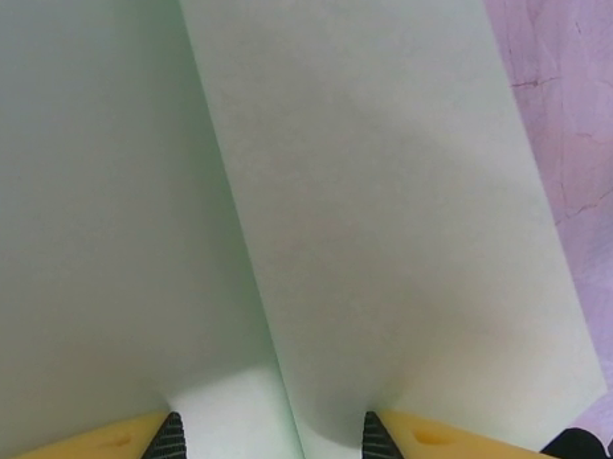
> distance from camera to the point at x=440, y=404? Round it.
11 cm.
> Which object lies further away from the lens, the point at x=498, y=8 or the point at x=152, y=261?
The point at x=498, y=8.
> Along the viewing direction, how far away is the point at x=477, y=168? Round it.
11 cm.
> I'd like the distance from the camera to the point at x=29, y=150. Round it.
6 cm.
